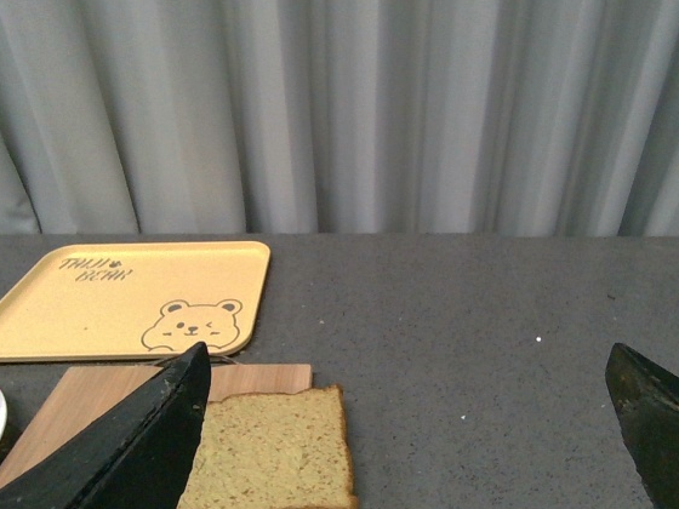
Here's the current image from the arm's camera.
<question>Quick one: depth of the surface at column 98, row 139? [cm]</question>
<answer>About 66.6 cm</answer>
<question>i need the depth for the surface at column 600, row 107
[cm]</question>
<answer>About 65.6 cm</answer>
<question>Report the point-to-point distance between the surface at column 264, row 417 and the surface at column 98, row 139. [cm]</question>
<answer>About 47.4 cm</answer>
